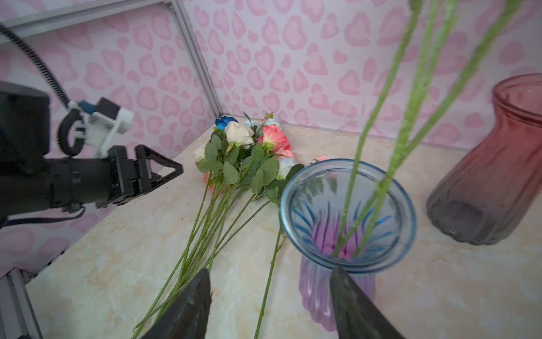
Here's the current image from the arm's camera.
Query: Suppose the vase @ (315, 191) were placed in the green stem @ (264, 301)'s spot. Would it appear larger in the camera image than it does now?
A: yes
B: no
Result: B
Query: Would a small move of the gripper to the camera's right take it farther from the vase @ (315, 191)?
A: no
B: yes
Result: A
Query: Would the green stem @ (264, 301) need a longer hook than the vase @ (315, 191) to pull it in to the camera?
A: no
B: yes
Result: B
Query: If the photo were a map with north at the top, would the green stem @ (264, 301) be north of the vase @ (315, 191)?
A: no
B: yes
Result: A
